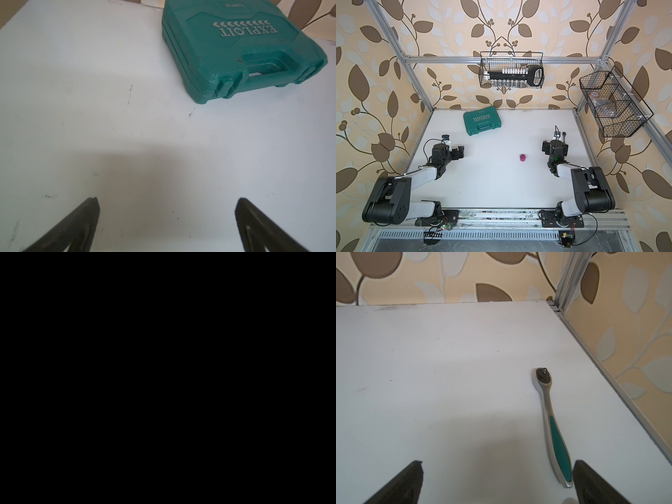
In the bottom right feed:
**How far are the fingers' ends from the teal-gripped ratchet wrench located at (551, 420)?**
150 mm, roughly.

